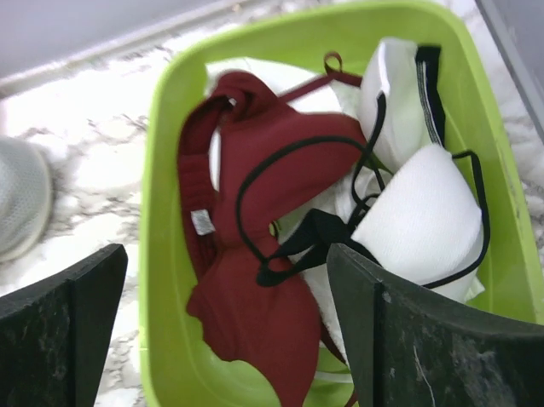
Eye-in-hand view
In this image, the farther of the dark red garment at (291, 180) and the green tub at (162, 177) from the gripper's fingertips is the green tub.
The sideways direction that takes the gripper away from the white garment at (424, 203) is left.
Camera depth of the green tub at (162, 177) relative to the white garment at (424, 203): farther.
